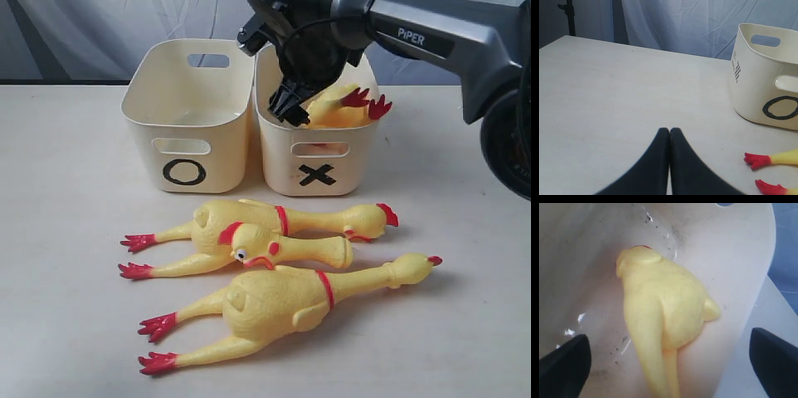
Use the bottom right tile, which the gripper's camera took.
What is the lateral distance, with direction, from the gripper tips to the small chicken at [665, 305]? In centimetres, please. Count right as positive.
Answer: -0.4
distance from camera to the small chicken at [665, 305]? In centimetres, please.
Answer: 17.9
